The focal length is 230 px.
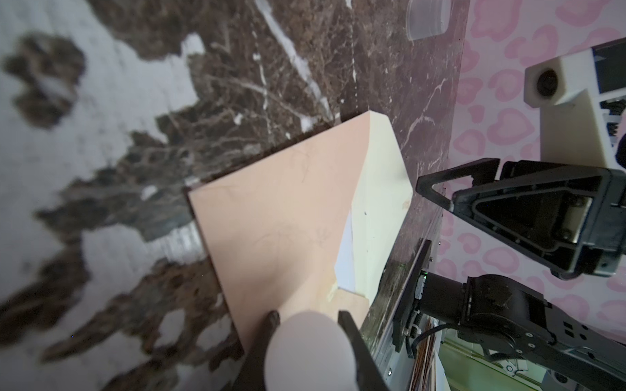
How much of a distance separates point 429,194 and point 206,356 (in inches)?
8.65

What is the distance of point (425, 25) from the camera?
6.56 inches

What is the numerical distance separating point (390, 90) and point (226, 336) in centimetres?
16.9

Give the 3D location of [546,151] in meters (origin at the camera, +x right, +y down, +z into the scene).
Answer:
(0.187, -0.033, 0.188)

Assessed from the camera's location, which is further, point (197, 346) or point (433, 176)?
point (433, 176)

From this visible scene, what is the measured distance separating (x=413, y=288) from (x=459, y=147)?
1.244ft

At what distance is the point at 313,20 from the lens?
0.088 m

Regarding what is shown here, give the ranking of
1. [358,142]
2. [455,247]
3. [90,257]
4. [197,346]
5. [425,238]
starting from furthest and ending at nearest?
[455,247] → [425,238] → [358,142] → [197,346] → [90,257]

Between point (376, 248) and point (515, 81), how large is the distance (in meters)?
0.515

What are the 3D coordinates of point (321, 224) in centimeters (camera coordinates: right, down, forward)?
(0.4, 1.3, 11.4)

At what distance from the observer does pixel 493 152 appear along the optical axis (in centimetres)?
52.9

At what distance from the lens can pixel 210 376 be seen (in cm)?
7.6

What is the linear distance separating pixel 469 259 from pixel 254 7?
0.761 meters

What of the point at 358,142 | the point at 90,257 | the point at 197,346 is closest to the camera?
the point at 90,257

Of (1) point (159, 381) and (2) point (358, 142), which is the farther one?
(2) point (358, 142)

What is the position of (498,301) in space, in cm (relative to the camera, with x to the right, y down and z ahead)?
(23.9, 12.7, 30.0)

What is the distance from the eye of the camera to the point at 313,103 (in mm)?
96

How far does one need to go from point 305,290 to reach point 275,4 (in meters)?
0.108

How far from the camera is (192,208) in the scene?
0.201 feet

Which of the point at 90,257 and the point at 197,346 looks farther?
the point at 197,346

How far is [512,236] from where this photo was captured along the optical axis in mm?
169

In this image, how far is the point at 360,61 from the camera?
124 millimetres

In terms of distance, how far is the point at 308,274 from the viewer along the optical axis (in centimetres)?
11.2
